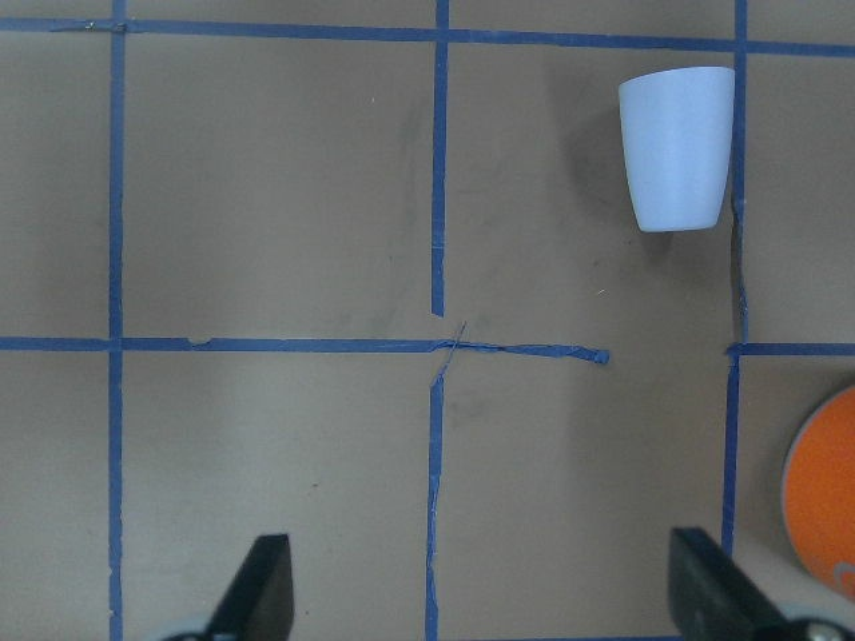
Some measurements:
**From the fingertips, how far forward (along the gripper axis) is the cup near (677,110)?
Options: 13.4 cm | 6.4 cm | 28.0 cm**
28.0 cm

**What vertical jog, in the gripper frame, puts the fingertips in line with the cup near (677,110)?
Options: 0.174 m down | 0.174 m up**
0.174 m up

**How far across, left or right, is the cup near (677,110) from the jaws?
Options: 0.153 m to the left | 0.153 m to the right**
0.153 m to the right

